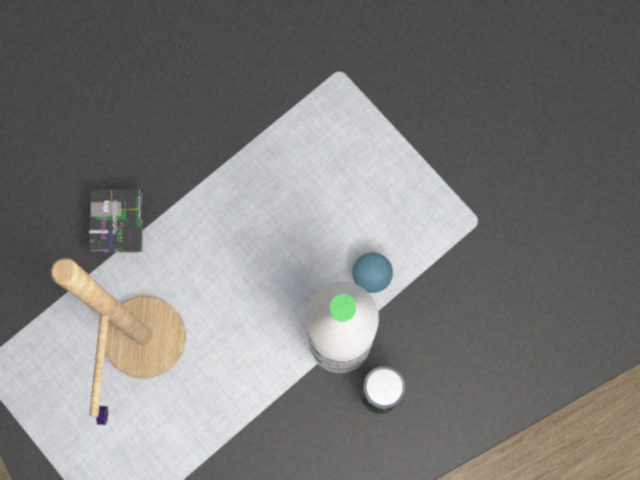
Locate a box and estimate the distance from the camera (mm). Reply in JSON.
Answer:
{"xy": [116, 221], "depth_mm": 1586}

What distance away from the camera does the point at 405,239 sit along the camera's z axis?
1.61 metres

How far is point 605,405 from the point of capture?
2254mm

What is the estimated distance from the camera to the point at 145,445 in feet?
5.08

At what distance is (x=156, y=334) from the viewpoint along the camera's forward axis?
61.65 inches

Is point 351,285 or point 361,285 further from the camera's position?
point 361,285

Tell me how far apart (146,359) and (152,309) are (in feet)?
0.23

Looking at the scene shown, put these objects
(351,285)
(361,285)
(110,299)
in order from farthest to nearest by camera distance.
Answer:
(361,285)
(351,285)
(110,299)

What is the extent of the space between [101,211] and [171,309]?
17.2 cm

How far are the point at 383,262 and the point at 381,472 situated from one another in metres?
0.29

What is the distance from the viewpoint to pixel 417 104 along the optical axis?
165.3 cm

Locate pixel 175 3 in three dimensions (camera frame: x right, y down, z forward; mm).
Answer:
(-219, -358, 1690)

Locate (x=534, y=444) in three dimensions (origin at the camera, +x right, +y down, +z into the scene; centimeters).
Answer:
(43.0, 41.0, 223.8)

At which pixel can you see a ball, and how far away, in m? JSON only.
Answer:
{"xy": [372, 272], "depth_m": 1.539}

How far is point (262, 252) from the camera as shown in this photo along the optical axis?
160.5 cm

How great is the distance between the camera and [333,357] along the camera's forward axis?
54.65 inches

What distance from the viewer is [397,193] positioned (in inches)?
63.87

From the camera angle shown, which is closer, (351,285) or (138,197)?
(351,285)

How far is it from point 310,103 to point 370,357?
0.39 m
